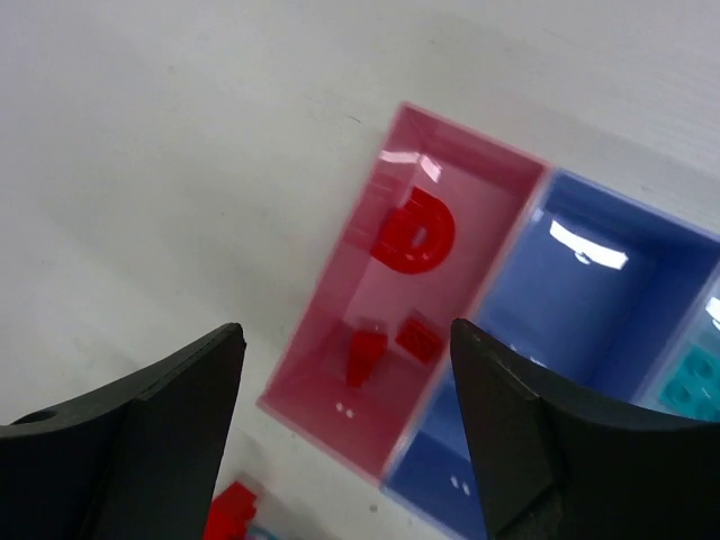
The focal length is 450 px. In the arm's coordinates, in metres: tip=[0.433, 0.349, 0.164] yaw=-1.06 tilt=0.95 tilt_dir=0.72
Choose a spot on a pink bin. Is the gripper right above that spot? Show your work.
Pink bin: pixel (423, 275)
Where the gripper would land: (412, 313)
Gap right in the image ≈ 0.007 m
Gap up in the image ≈ 0.023 m
Image right, in the arm's axes = (cos(yaw), sin(yaw)) = (cos(-1.06), sin(-1.06)) = (0.489, -0.872)
Image up, in the arm's axes = (-sin(yaw), cos(yaw)) = (0.872, 0.489)
Move = gap right · image right + gap up · image up = 0.007 · (0.489, -0.872) + 0.023 · (0.872, 0.489) = (0.023, 0.005) m
New position = tip + move = (0.433, 0.349) + (0.023, 0.005) = (0.456, 0.354) m
Distance to move = √(0.023² + 0.005²) = 0.024 m
Lined up (within 0.02 m)? 0.024 ≥ 0.02, so no
